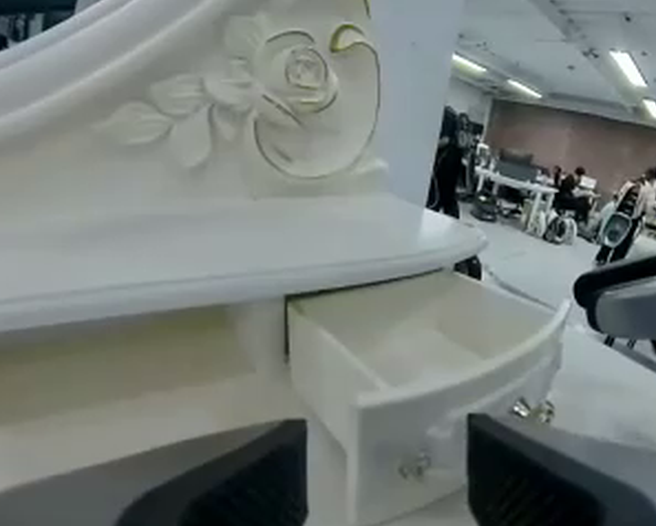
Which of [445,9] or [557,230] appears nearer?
[445,9]

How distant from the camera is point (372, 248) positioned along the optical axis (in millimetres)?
191

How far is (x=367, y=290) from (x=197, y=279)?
0.103m

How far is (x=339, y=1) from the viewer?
22.3cm

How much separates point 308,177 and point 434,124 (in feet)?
0.682

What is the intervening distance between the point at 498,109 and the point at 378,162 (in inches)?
180.73

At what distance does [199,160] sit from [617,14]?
13.211ft

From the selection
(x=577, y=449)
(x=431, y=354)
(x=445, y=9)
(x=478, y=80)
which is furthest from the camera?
(x=478, y=80)

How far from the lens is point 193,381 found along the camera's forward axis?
21.2cm

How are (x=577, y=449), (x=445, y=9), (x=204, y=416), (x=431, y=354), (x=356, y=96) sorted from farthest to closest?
1. (x=445, y=9)
2. (x=356, y=96)
3. (x=431, y=354)
4. (x=204, y=416)
5. (x=577, y=449)

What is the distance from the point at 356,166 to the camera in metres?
0.298

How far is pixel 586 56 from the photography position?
2.707 metres

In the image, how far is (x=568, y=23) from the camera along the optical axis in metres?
2.502

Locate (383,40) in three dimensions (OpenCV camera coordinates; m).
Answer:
(0.048, -0.221, 0.292)

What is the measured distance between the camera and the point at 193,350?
0.779 ft

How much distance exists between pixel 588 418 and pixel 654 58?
465.6 cm

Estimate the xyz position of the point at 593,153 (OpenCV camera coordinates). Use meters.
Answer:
(3.351, -1.453, 3.334)

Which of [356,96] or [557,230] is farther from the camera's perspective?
[557,230]

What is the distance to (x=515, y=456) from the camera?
6.3 centimetres

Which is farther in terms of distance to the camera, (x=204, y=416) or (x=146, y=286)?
(x=204, y=416)

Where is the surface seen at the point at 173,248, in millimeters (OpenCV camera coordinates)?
(-79, -7, 168)

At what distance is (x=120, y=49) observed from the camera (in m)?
0.163

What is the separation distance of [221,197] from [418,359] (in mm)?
188
